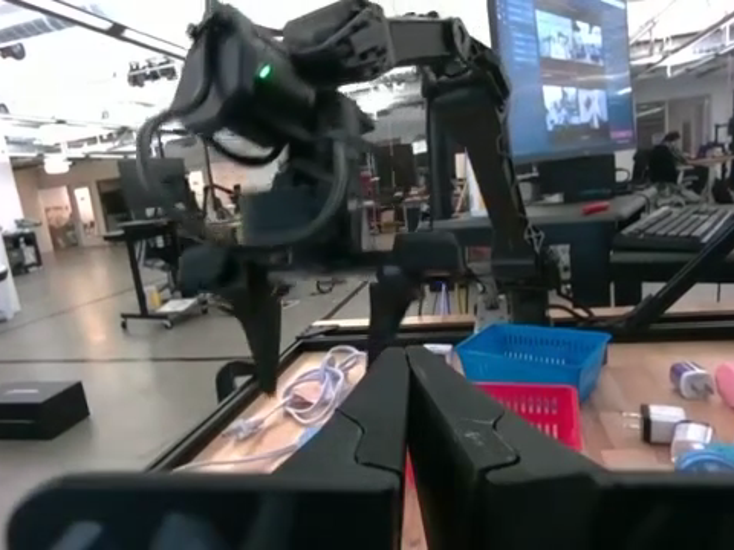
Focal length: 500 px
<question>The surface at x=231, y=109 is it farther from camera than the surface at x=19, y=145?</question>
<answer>No.</answer>
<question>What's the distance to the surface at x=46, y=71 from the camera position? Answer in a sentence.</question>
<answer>The depth is 4674 millimeters.</answer>
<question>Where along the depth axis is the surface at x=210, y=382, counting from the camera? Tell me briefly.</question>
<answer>Somewhere near 2915 millimeters.</answer>
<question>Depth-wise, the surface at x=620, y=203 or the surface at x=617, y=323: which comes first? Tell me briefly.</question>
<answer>The surface at x=617, y=323, I think.</answer>
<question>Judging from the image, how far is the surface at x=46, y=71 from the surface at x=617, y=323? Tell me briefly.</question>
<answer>Around 5621 millimeters.</answer>
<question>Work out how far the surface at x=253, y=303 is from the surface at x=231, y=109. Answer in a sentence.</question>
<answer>It's about 121 millimeters.</answer>
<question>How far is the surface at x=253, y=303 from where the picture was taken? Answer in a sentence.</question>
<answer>The camera is 324 millimeters from the surface at x=253, y=303.</answer>
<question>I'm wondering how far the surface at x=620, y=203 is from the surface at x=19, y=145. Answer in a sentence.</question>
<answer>My estimate is 5578 millimeters.</answer>
